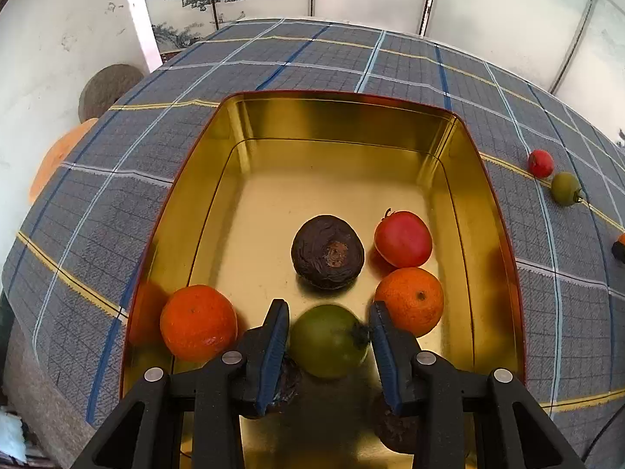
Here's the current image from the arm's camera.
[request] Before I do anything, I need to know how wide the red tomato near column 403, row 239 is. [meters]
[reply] 0.034 m
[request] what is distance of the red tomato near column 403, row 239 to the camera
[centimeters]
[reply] 13.7 cm
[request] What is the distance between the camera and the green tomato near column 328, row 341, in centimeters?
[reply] 10.5 cm
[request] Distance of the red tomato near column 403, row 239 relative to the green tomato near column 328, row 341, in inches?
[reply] 2.6 in
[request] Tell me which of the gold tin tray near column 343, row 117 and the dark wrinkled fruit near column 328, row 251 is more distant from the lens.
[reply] the gold tin tray
